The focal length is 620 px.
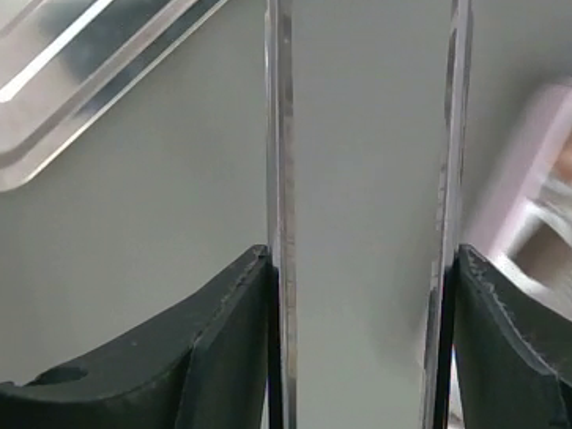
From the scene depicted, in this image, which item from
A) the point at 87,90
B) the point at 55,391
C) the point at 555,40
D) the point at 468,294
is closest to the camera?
the point at 55,391

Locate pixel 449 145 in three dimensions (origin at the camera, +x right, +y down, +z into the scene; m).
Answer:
(0.086, -0.036, 0.316)

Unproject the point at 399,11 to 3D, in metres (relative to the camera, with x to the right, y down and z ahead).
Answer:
(0.058, -0.103, 0.305)

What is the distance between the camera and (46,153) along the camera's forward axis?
338 millimetres

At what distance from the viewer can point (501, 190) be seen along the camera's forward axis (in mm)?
299

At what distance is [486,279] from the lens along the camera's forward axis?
116 millimetres

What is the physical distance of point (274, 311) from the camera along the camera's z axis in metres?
0.146

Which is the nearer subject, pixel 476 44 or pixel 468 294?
pixel 468 294

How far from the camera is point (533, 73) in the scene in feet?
0.993

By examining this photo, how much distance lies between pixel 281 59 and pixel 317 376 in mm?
178

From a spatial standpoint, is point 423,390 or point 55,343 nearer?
point 423,390

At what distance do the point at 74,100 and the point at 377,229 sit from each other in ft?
0.570

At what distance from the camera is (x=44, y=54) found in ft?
1.094

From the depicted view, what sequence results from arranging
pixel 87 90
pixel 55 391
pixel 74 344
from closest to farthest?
pixel 55 391 → pixel 87 90 → pixel 74 344

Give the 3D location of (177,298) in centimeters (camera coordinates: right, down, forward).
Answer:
(-6.0, 4.7, 35.7)

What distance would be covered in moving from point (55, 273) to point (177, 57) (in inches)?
5.51

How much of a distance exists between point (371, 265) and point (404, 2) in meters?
0.141

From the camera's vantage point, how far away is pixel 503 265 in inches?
11.98

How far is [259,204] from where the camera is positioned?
0.338m

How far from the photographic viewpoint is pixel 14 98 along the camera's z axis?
0.341m

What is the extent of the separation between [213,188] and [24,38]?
0.125 m

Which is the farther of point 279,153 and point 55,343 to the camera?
point 55,343

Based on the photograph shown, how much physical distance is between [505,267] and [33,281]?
0.259 meters
